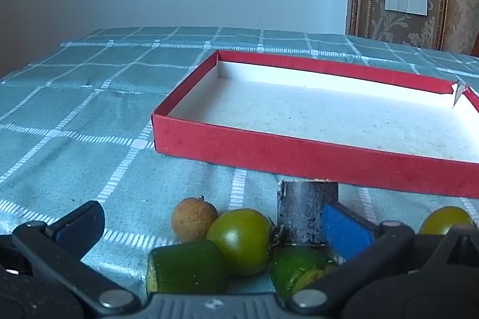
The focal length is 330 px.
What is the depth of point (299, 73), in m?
0.375
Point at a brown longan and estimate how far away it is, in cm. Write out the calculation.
Position in the image: (193, 217)
Edge pixels: (176, 238), (207, 201)
Size in pixels = √((207 - 176)² + (238 - 201)²) = 48 px
Physical size ≈ 2.7 cm
Distance from the camera = focal length · physical size / size in pixels = 330 · 2.7 / 48 = 18.6 cm
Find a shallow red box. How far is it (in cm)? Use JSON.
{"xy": [338, 160], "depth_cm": 20.8}
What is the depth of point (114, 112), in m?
0.326
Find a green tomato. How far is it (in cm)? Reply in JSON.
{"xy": [243, 240], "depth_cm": 14.6}
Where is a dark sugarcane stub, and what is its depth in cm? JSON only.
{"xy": [305, 213], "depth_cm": 15.5}
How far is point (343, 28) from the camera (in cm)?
85.6
